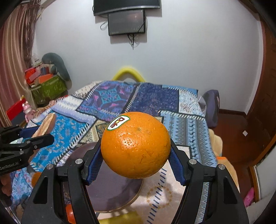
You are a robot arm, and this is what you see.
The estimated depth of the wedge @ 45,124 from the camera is 4.8 in.
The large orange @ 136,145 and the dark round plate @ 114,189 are 6.9 in apart.
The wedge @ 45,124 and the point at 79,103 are 13.5 in apart.
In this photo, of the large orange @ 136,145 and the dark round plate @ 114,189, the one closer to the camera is the large orange.
